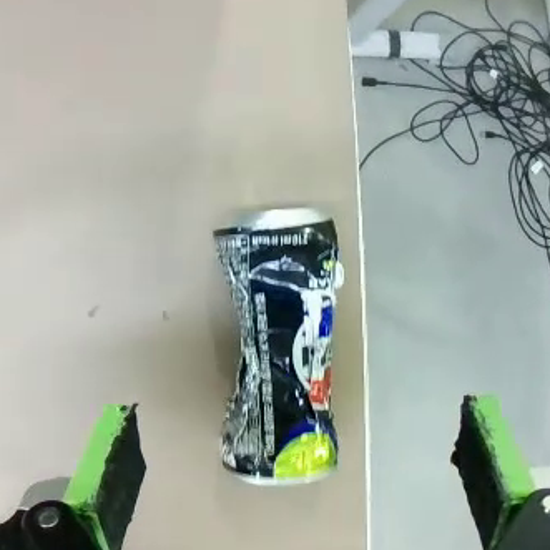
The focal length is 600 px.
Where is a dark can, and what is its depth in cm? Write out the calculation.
Location: (281, 346)
Edges: (277, 209), (286, 484)
Apparent size = sqrt((286 - 277)**2 + (484 - 209)**2) = 275 px
Physical size ~ 11.1 cm
Distance from the camera = focal length * physical size / apparent size = 600 * 11.1 / 275 = 24.2 cm
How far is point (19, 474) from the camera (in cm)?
25.5
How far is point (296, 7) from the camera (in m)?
0.29
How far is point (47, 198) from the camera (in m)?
0.26
